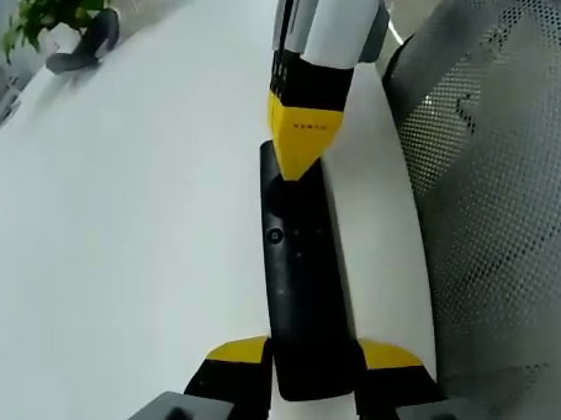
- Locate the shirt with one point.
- This photo doesn't show any shirt.
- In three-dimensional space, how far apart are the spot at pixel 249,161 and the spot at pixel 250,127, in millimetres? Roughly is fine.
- Close to 33 mm.
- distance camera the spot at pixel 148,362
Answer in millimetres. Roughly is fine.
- Roughly 128 mm from the viewpoint.
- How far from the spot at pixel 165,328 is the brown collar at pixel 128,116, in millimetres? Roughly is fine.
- I can't spot any brown collar.
